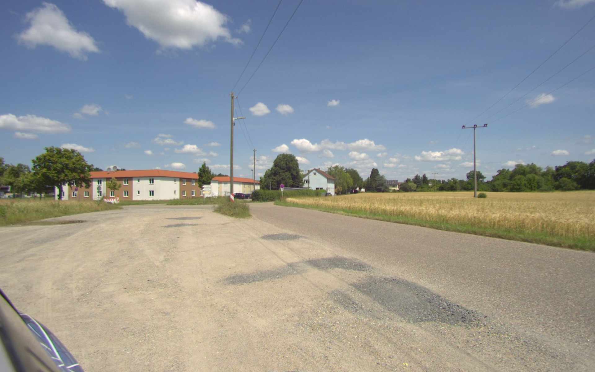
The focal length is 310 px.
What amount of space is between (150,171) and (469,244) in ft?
258

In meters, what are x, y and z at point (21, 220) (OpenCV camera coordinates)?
(-16.19, 2.05, 18.46)

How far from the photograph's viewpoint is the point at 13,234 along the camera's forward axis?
1261 cm

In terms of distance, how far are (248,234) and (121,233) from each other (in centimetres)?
514

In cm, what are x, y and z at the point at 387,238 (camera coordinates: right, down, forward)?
(269, 147, 878)

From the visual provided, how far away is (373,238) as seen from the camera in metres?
8.93

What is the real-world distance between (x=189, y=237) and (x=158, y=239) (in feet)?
3.22

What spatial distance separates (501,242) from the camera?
7.64 meters

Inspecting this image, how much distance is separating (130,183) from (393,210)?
71.9 metres

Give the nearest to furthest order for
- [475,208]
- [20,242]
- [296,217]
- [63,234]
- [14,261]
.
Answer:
1. [14,261]
2. [20,242]
3. [63,234]
4. [475,208]
5. [296,217]

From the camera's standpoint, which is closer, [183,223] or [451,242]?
[451,242]

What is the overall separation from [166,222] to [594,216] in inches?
669

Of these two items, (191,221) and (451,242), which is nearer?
(451,242)

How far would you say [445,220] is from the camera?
41.0 ft

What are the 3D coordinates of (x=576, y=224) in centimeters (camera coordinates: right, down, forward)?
(774, 104, 843)

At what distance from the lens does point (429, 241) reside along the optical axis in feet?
26.7

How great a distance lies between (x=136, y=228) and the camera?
45.3 feet

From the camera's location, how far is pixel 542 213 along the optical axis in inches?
419

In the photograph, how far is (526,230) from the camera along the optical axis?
31.5 ft

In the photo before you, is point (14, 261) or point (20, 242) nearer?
point (14, 261)

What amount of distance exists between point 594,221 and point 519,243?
93.7 inches

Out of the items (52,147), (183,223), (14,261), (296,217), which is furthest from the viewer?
(52,147)

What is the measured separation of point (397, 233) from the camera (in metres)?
9.79
